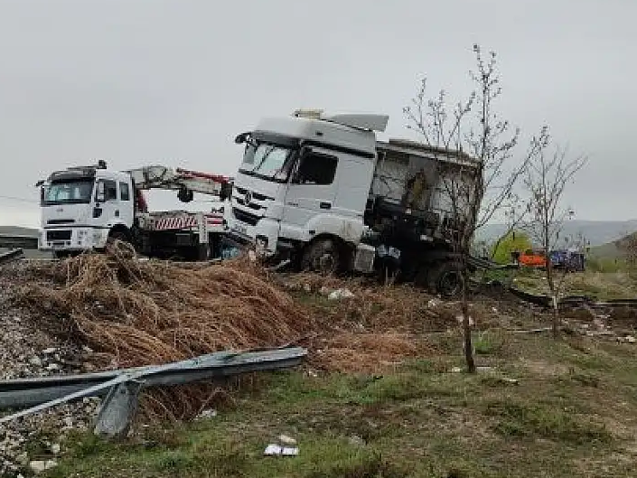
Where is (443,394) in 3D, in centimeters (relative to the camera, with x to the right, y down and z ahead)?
(109, 136, 700)

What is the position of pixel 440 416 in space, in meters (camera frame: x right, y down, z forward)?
(0.97, 1.41, 6.34)

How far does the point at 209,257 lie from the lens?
19328 mm

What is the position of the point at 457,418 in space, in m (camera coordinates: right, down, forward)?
(1.08, 1.40, 6.24)

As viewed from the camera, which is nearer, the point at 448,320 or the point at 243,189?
the point at 448,320

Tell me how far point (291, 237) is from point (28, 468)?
10523mm

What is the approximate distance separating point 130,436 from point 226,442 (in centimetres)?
68

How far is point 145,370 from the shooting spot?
5823mm

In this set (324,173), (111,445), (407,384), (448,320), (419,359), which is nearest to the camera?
(111,445)

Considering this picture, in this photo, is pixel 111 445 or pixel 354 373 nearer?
pixel 111 445

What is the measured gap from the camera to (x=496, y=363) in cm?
918

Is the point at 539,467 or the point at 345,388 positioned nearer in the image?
the point at 539,467

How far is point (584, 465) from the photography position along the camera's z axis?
527 cm

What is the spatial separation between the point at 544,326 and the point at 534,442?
8752 millimetres

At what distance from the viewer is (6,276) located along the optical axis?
9783mm

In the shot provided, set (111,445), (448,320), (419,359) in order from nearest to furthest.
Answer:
(111,445) < (419,359) < (448,320)

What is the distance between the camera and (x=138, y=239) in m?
19.1

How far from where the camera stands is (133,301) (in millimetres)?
8830

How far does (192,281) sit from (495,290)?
423 inches

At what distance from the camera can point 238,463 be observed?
4936 millimetres

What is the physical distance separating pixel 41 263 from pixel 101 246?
21.3 ft

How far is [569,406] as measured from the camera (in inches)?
269

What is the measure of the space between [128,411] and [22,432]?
0.73 metres
